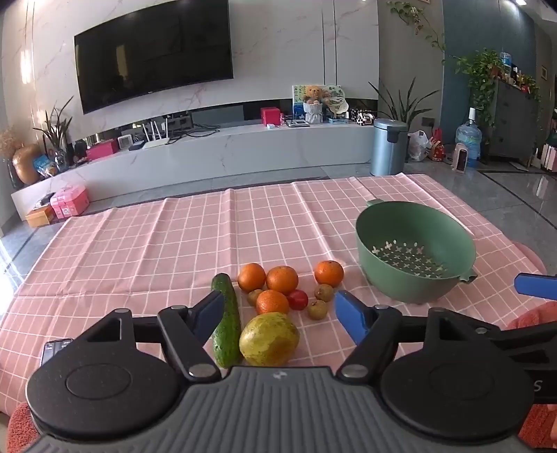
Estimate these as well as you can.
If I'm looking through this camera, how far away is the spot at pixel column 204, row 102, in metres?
1.7 m

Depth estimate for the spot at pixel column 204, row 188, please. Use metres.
1.7 m

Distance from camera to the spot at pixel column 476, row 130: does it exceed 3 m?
no

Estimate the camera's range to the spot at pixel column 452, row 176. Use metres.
1.7 m

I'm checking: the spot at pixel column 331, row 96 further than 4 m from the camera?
no

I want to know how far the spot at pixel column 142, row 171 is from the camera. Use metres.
1.7 m

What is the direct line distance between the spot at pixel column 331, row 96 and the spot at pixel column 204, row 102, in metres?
1.0 m

